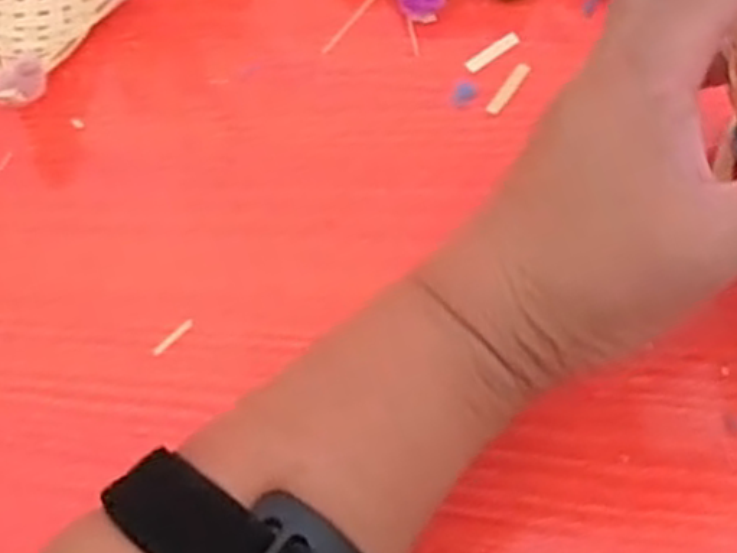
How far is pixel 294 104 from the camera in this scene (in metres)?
0.391

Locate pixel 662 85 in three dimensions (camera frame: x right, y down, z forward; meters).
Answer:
(0.069, -0.045, 0.248)

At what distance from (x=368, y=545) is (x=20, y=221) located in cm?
19.7

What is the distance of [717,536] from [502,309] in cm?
9.8

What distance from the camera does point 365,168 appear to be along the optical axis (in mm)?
370

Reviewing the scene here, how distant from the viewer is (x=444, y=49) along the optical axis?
395mm

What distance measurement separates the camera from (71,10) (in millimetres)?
428

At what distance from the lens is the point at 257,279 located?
35.3 centimetres

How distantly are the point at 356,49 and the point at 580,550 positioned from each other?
0.201 meters

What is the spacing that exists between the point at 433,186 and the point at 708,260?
13.9 centimetres

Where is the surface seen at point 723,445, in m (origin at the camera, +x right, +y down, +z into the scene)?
(0.102, 0.048, 0.306)

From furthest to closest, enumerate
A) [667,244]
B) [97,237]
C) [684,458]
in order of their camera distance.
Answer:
[97,237] → [684,458] → [667,244]

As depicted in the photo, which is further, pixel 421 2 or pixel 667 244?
pixel 421 2

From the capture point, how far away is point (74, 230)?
1.235 feet

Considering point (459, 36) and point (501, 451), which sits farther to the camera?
point (459, 36)

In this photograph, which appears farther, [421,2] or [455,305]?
[421,2]

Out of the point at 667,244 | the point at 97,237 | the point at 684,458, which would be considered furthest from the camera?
the point at 97,237

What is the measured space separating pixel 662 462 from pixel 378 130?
0.494ft

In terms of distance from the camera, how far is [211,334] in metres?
0.345

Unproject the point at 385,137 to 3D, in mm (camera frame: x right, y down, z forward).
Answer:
(6, -49, 376)

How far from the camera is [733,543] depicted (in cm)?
29.2

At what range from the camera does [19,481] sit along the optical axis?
0.326m

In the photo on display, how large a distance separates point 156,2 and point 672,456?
26.3 centimetres
